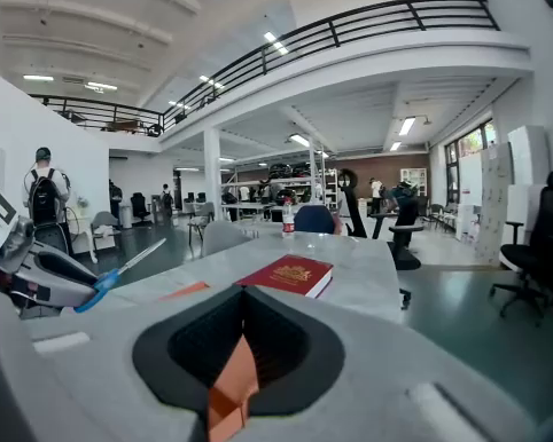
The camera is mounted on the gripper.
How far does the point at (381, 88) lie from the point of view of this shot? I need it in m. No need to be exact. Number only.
2.24
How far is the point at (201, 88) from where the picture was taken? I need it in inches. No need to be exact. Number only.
138
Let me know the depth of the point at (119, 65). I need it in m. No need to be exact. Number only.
3.01
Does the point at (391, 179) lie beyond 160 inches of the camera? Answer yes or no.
yes
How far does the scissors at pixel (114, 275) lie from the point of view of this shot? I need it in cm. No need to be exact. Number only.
16
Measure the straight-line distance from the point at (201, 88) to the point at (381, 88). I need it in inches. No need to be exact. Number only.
164
